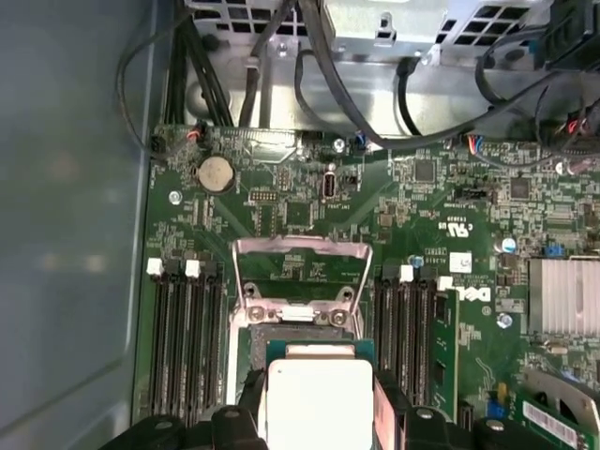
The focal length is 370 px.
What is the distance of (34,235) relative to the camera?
0.417 feet

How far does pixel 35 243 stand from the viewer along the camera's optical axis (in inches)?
5.03

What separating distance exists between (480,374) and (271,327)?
0.406ft

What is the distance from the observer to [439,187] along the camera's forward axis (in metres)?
0.22

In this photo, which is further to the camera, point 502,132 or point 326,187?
point 502,132

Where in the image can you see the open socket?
(297,317)

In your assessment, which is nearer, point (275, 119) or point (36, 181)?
point (36, 181)

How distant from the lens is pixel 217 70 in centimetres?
24.2

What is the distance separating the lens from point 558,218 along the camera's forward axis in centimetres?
22.0

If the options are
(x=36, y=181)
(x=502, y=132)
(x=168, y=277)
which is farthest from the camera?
(x=502, y=132)

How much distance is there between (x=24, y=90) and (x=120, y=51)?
0.07 meters

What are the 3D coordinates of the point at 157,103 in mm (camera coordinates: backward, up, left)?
(-227, 77, 86)

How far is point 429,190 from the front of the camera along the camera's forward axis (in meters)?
0.22

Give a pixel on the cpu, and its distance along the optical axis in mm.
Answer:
(319, 399), 146 mm

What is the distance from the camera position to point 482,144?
223mm

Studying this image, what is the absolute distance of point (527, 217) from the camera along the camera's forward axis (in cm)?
22.0

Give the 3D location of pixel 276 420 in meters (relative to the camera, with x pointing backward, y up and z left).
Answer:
(-0.147, -0.076, 0.009)

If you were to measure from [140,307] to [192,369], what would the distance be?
1.80 inches

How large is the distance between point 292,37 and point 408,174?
0.11 meters
